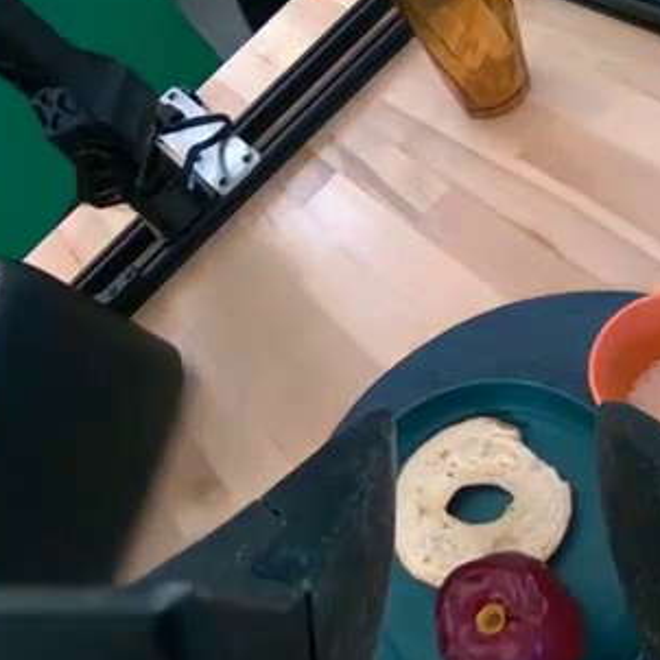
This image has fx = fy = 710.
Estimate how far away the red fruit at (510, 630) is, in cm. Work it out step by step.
Real size ≈ 6.8 cm
Endpoints: (438, 630), (582, 630)
Size in pixels = 582 - 438 = 144 px
Depth = focal length · real size / size in pixels = 710 · 6.8 / 144 = 33.5 cm
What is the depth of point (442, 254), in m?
0.539
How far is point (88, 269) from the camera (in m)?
0.676
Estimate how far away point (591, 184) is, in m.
0.515
